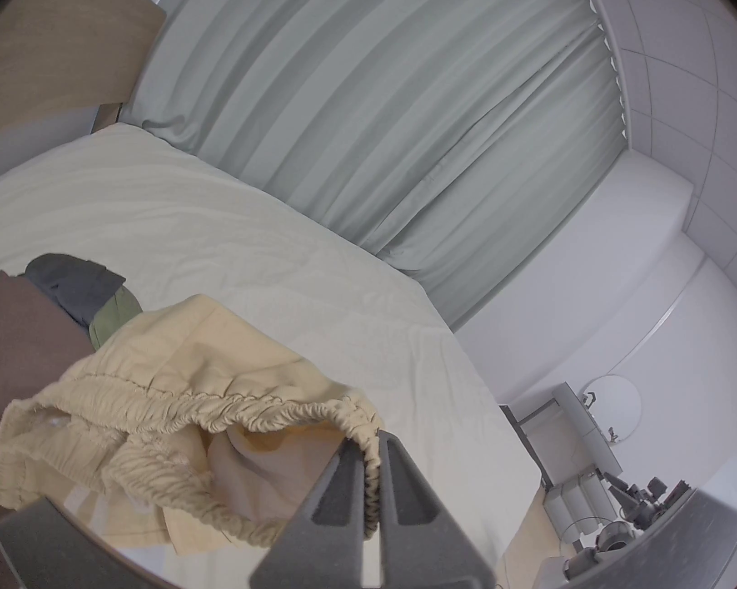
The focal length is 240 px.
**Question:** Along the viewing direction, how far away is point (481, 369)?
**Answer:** 191 cm

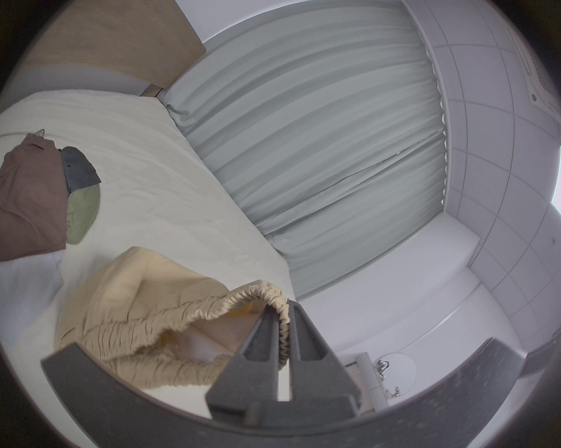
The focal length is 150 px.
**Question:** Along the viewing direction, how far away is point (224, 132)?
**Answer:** 96 cm

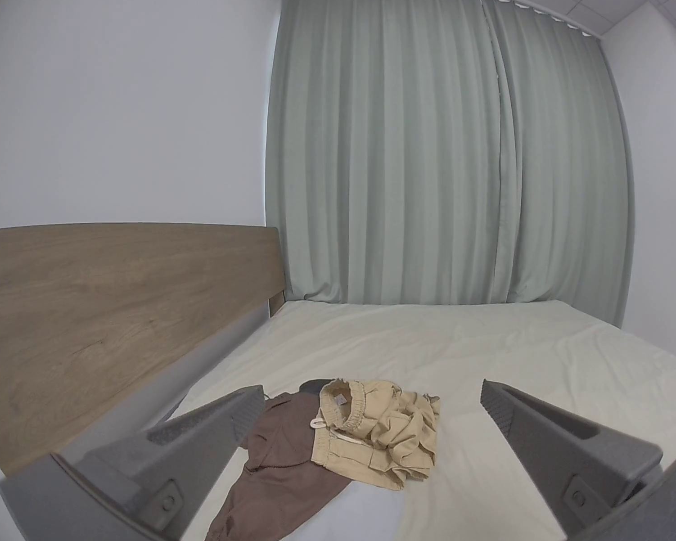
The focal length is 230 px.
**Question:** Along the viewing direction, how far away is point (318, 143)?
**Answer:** 131 cm

